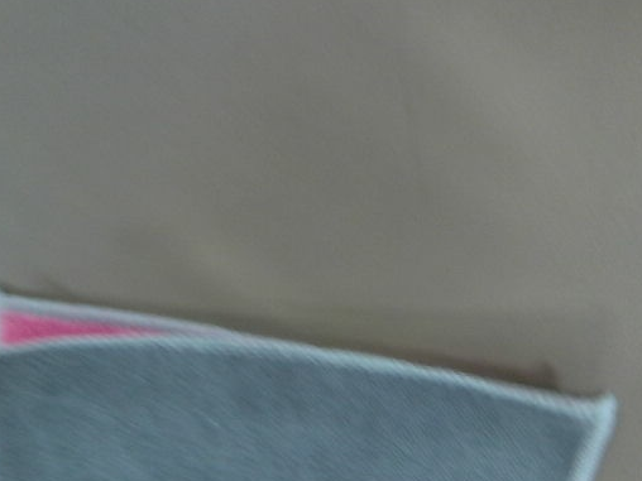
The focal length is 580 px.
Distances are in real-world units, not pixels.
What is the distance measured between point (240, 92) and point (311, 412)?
0.125m

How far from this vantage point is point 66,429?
24.8 centimetres

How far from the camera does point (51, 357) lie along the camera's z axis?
0.769ft

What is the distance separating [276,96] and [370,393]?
117 mm

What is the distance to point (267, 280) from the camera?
0.729 ft

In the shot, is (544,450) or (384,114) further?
(544,450)

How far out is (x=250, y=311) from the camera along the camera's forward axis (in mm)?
227

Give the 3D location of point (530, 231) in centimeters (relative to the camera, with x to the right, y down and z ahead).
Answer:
(7.3, -0.3, 20.9)

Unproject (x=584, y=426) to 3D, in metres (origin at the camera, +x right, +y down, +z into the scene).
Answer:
(0.100, 0.070, 0.225)

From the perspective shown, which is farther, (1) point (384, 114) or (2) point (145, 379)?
(2) point (145, 379)

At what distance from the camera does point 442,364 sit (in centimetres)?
22.8

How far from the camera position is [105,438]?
24.8cm

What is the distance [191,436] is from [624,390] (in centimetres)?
17.1

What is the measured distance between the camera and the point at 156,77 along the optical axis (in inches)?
7.89

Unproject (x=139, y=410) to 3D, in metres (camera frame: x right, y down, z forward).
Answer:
(-0.076, 0.071, 0.240)

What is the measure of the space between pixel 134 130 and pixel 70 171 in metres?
0.030

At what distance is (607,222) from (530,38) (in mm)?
69

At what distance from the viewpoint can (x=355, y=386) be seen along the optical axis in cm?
22.6

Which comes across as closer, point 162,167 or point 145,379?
point 162,167

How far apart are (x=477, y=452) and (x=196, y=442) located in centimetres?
11.3

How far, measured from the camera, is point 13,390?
24.3 cm
